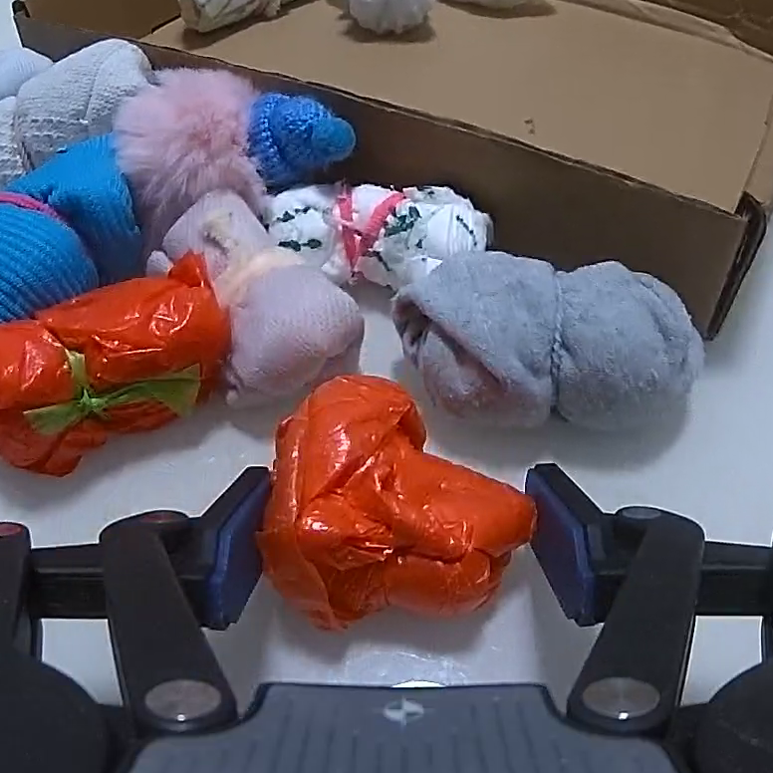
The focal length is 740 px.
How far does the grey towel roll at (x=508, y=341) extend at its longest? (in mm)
approximately 75 mm
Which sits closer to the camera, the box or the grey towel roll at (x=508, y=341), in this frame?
the grey towel roll
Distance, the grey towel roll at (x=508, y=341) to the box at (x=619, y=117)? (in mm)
approximately 165 mm
